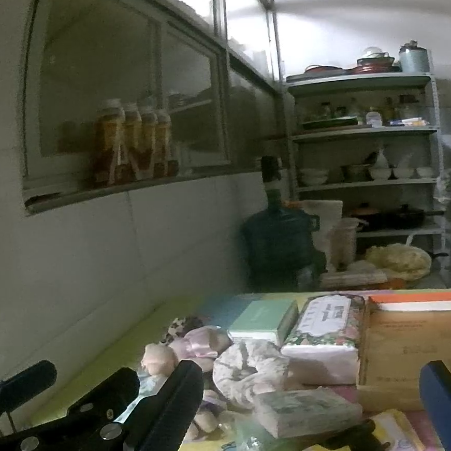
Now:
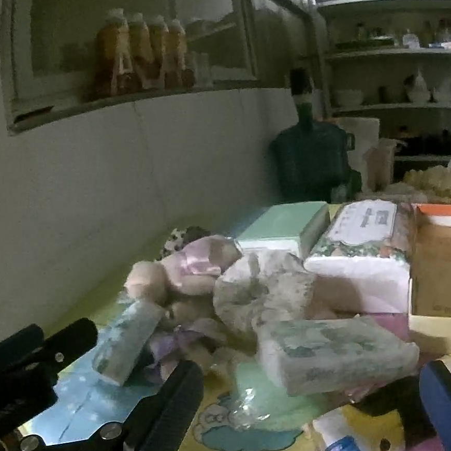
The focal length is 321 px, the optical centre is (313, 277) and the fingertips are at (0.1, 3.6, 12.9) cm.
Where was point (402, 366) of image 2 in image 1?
[349, 419]
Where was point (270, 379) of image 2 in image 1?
[264, 428]
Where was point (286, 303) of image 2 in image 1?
[270, 379]
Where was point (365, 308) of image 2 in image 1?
[326, 382]
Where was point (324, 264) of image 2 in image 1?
[296, 351]
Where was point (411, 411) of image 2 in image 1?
[359, 447]
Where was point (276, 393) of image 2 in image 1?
[267, 438]
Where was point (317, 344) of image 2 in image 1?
[293, 405]
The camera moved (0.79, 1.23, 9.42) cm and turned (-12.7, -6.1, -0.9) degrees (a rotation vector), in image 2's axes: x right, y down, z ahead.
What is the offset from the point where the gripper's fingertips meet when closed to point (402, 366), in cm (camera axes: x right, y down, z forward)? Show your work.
Match in image 1: (349, 419)
Lens distortion: too large to triangulate
Depth by eye ≈ 15.7 cm
Right of the camera ≈ 4.6 cm
Down from the camera ≈ 4.6 cm
Offset = (right, down, depth) - fingertips = (4.6, 4.6, 15.7) - (0.1, 3.6, 12.9) = (4.5, 1.0, 2.8) cm
Would closing now pinch that exact spot? no
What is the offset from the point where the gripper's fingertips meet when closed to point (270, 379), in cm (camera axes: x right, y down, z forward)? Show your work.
Match in image 1: (264, 428)
Lens distortion: too large to triangulate
Depth by eye ≈ 15.4 cm
Right of the camera ≈ -2.1 cm
Down from the camera ≈ 5.1 cm
Offset = (right, down, depth) - fingertips = (-2.1, 5.1, 15.4) - (0.1, 3.6, 12.9) = (-2.2, 1.5, 2.5) cm
Would closing now pinch that exact spot? no
